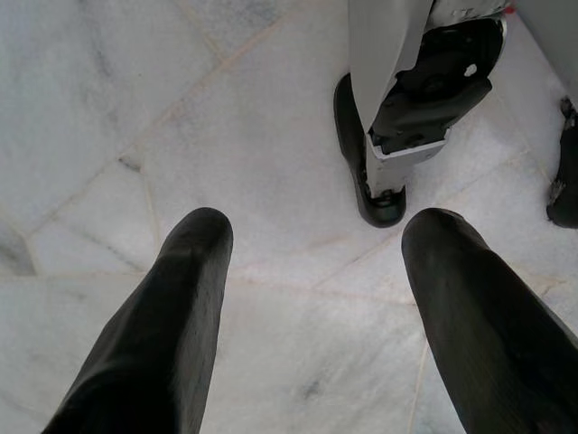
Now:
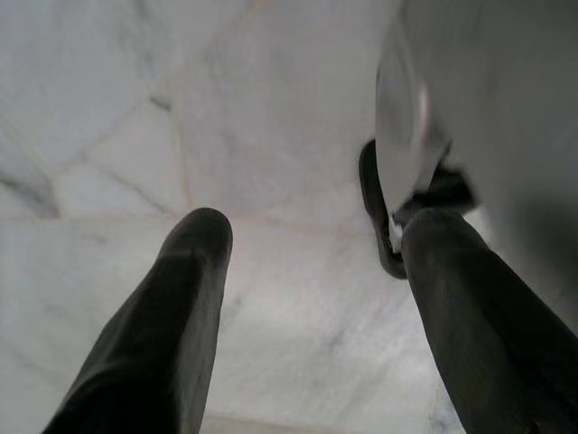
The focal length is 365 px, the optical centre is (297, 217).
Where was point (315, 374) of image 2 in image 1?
[292, 419]
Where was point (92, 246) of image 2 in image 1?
[70, 301]
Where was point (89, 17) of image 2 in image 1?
[49, 76]
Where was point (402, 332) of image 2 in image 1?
[375, 382]
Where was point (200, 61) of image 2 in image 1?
[166, 121]
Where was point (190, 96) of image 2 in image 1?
[158, 157]
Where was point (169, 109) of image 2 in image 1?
[138, 169]
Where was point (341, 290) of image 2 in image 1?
[316, 344]
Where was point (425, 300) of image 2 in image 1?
on the gripper
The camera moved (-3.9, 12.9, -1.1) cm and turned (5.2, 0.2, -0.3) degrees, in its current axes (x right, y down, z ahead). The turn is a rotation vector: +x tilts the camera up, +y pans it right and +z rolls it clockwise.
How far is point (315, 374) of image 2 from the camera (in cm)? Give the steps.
Same point in image 1: (292, 419)
Lens distortion: small
Without the rotation = (292, 419) rotated by (-5.2, -0.2, 0.3) degrees = (289, 465)
Disparity in y = 465 - 374 = 91 px
Pixels from centre = 465 - 217 = 248 px
Depth = (focal length * move down - pixels from centre * move ahead) / disparity = (365 * 12.9 - 248 * (-1.1)) / 91 = (4708.5 - (-272.8)) / 91 = 4981.3 / 91 = 54.7 cm
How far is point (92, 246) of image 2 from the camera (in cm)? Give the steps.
Same point in image 1: (70, 301)
Lens distortion: small
Without the rotation = (70, 301) rotated by (-5.2, -0.2, 0.3) degrees = (62, 336)
Disparity in y = 336 - 246 = 90 px
Pixels from centre = 336 - 217 = 119 px
Depth = (focal length * move down - pixels from centre * move ahead) / disparity = (365 * 12.9 - 119 * (-1.1)) / 90 = (4708.5 - (-130.9)) / 90 = 4839.4 / 90 = 53.8 cm
